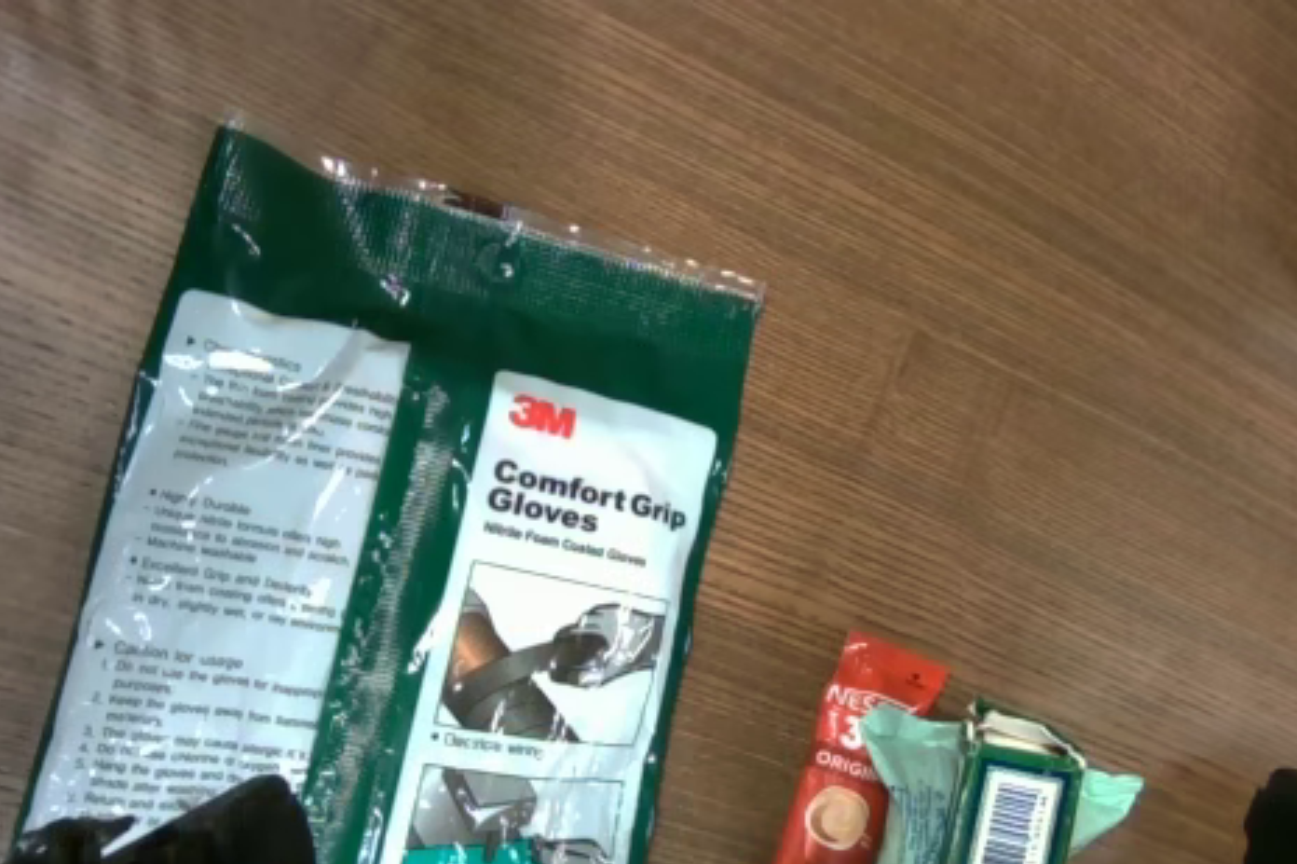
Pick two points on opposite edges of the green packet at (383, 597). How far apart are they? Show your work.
Real size ≈ 13.3 cm
Opposite edges: (100, 523), (679, 676)
Apparent size = √((679 - 100)² + (676 - 523)²) = 599 px
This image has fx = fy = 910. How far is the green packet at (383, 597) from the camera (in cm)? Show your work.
Distance = focal length · real size / apparent size = 910 · 13.3 / 599 = 20.2 cm
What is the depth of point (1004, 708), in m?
0.28
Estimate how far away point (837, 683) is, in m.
0.25
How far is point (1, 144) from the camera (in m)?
0.20
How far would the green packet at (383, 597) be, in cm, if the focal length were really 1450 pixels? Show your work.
Distance = focal length · real size / apparent size = 1450 · 13.3 / 599 = 32.2 cm
